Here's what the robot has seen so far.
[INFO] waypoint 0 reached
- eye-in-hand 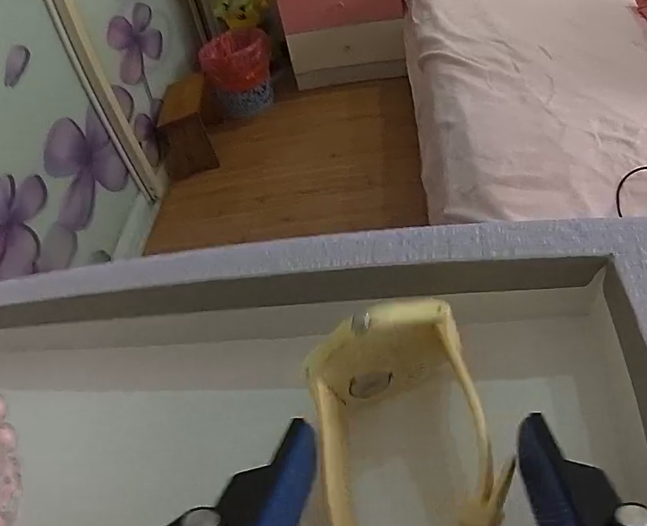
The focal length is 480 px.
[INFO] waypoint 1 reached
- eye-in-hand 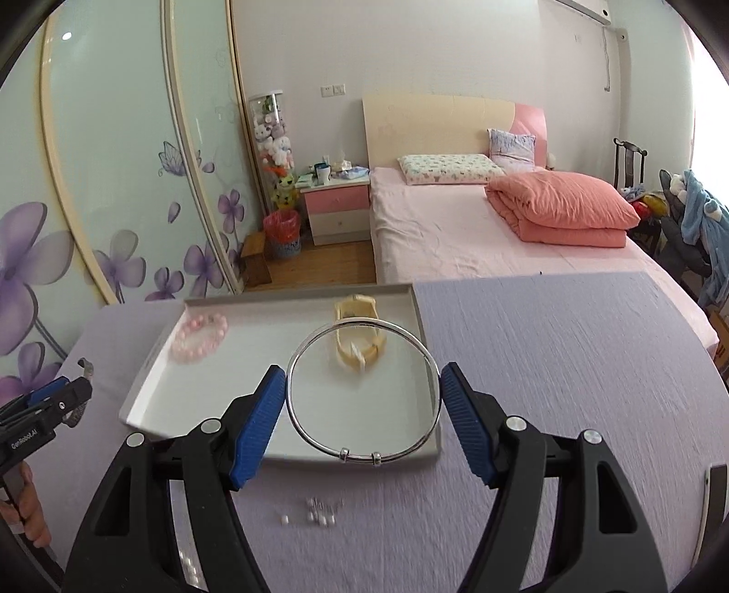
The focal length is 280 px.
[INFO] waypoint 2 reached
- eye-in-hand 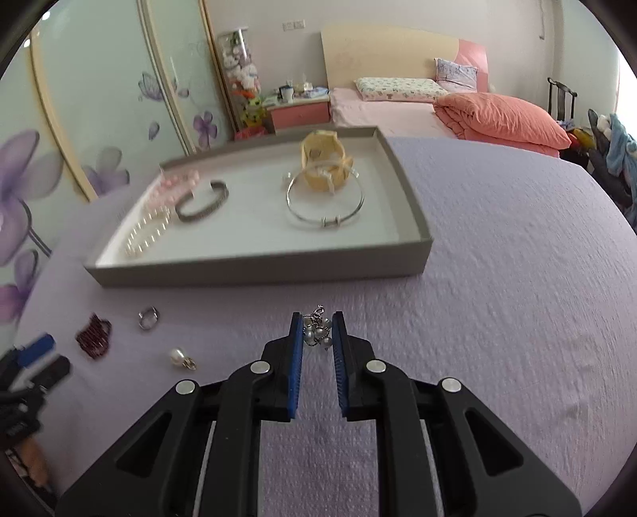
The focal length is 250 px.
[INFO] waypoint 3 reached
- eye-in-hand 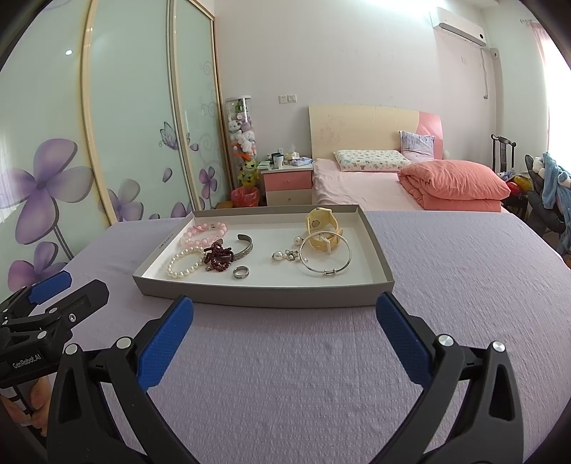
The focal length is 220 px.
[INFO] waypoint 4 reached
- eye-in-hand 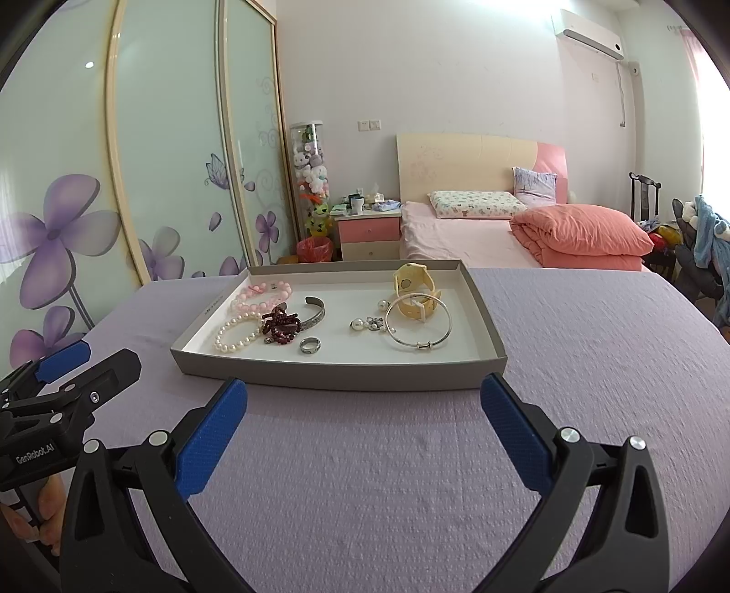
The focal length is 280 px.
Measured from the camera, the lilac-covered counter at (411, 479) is 6.2 inches away.
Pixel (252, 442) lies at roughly 7.5 inches from the camera.
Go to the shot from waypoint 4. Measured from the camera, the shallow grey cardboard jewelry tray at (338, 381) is 8.9 inches away.
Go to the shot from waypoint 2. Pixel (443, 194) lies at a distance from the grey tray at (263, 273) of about 7.5 inches.
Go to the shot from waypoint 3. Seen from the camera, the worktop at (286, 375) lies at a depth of 6.4 inches.
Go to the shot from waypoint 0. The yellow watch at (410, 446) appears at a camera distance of 5.5 inches.
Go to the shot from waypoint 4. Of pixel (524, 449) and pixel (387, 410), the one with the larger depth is pixel (387, 410).
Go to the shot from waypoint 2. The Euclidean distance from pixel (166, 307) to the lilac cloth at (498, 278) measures 10.5 inches.
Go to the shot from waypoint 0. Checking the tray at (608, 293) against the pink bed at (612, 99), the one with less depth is the tray.
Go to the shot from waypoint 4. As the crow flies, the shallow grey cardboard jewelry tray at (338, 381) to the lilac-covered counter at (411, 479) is 4.0 inches.
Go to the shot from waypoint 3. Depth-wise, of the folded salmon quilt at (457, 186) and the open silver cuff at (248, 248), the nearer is the open silver cuff.
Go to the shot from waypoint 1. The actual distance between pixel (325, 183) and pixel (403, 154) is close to 24.8 inches.
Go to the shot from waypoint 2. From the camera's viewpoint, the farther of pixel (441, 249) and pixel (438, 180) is pixel (438, 180).
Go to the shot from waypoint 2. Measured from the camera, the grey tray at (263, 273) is 6.4 inches away.
